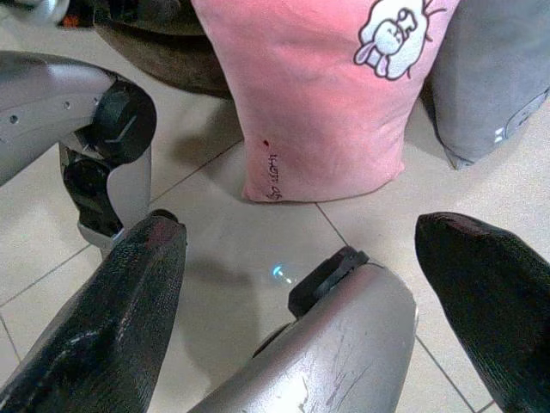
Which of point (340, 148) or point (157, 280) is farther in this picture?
point (340, 148)

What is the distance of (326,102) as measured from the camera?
0.381 m

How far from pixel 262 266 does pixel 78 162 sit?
0.328 metres

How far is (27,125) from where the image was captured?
0.280 meters

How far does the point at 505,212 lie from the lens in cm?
58.1

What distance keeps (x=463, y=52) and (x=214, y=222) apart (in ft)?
1.477

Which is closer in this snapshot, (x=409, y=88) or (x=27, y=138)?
(x=27, y=138)

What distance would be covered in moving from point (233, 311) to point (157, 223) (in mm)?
536

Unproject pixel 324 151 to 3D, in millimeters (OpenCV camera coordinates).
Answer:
(64, -67, 445)

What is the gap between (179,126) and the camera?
0.674m

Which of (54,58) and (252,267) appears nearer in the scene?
(54,58)

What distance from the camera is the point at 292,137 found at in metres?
0.437

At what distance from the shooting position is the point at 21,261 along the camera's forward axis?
65.3 centimetres

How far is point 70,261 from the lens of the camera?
0.643 metres

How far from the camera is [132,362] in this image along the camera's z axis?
0.214ft

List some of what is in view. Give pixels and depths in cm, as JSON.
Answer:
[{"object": "pink pillow", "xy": [326, 95], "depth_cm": 37.4}]

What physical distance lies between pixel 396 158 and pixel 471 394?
0.366m

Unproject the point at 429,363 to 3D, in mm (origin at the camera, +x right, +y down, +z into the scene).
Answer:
(238, 242, 535)
